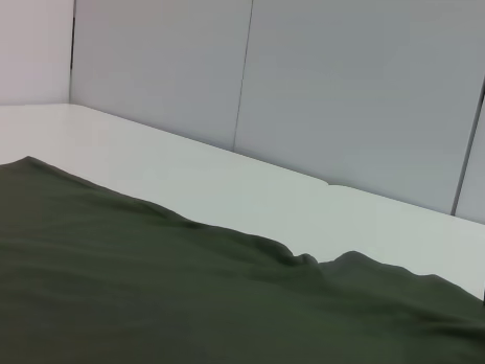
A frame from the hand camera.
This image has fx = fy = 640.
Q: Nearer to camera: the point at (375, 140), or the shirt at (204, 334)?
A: Closer: the shirt at (204, 334)
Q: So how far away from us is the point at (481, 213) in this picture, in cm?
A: It's about 82.0 cm away.
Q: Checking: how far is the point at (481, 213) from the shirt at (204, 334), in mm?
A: They're about 510 mm apart.
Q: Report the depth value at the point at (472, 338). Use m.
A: The camera is 0.474 m from the point at (472, 338).
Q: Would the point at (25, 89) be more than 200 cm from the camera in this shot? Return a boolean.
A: false
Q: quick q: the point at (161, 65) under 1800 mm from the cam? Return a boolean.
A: true
